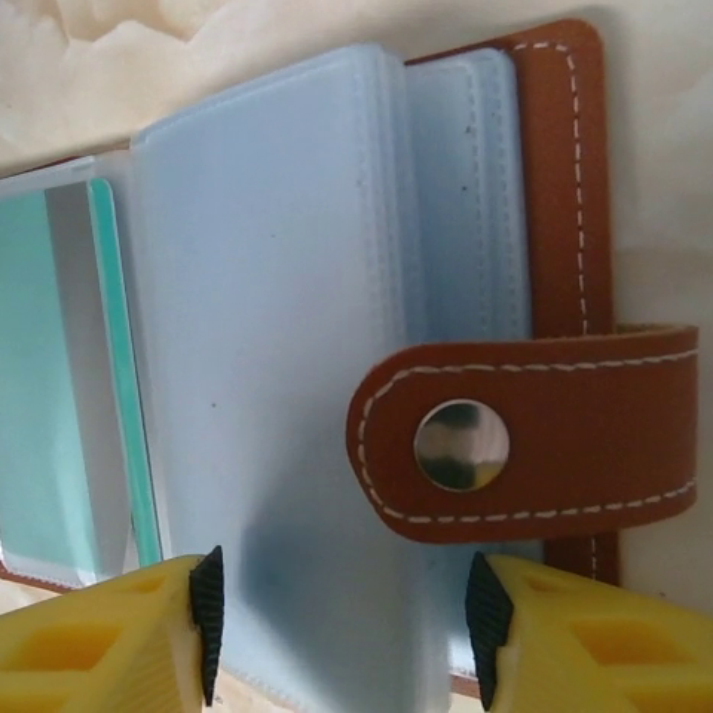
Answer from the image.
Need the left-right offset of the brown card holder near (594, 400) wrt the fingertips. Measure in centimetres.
2.8 centimetres to the right

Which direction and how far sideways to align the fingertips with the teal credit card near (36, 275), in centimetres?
6.7 centimetres to the left

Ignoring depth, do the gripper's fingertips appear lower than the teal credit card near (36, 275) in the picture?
yes

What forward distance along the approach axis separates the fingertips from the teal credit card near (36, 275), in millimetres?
54 millimetres

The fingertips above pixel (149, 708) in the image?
yes

